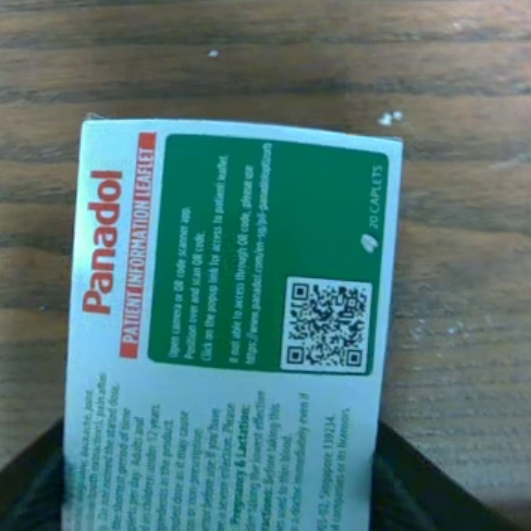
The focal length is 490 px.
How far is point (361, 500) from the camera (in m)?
0.066
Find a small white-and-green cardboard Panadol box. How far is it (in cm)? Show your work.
Location: (234, 252)
Opposite edges: (70, 320), (385, 340)
Size in pixels = √((385 − 70)² + (340 − 320)²) = 316 px
Real size ≈ 4.8 cm
Depth = focal length × real size / size in pixels = 490 × 4.8 / 316 = 7.4 cm
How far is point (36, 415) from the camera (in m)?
0.104
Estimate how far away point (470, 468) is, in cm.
9.7
